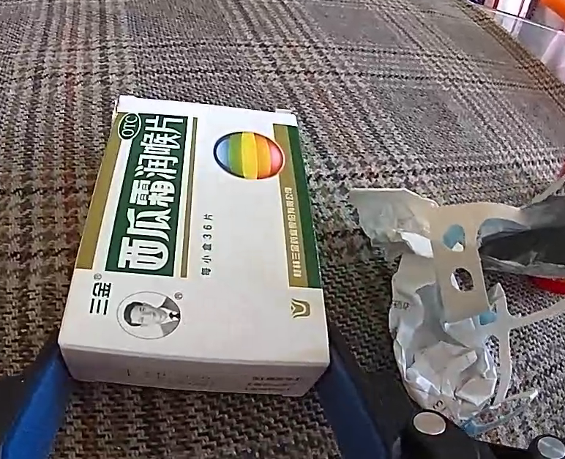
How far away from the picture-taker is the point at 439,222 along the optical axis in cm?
11.9

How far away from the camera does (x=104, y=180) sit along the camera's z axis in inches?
4.87

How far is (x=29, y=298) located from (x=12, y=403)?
55mm

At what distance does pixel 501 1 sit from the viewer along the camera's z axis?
4.378 ft

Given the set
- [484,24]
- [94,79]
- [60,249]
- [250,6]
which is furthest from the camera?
[484,24]

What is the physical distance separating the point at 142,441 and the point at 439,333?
0.304 feet

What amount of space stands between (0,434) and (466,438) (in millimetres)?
87

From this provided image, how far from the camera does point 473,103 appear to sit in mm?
260

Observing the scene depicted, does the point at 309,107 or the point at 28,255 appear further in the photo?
the point at 309,107

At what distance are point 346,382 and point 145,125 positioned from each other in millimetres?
102

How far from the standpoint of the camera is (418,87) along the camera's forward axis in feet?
0.830

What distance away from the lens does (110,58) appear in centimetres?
20.5

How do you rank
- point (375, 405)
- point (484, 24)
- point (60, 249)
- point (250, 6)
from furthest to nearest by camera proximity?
point (484, 24), point (250, 6), point (60, 249), point (375, 405)

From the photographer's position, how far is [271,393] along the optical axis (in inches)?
4.48

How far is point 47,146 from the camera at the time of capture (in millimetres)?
160

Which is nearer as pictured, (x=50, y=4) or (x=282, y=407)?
(x=282, y=407)

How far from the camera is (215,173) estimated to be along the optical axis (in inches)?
5.32

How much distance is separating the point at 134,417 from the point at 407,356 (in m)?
0.080

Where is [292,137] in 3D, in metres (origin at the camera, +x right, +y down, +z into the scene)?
(0.004, -0.031, 0.154)

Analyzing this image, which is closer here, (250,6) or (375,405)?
(375,405)

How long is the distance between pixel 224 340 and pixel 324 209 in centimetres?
8.2

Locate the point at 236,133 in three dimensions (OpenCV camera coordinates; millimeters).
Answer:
(-15, -32, 149)

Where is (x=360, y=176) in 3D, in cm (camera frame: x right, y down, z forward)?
(3.4, -2.2, 19.0)
